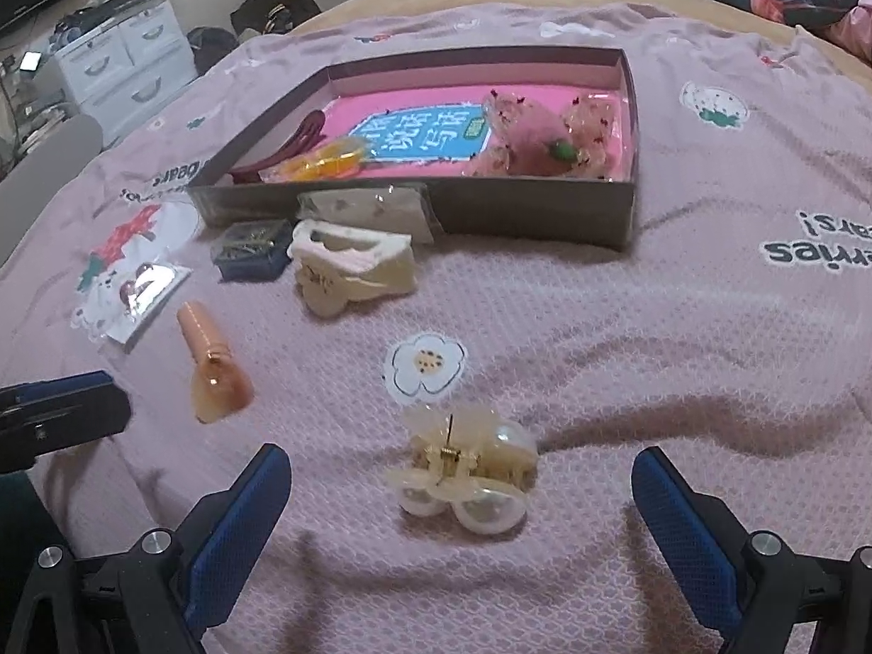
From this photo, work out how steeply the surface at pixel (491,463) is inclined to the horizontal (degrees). 48 degrees
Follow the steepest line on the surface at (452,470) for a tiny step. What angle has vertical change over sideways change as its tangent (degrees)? 24 degrees
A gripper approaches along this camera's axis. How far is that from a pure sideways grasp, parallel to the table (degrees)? 46 degrees
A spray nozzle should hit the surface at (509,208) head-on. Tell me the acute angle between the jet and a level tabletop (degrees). 3 degrees
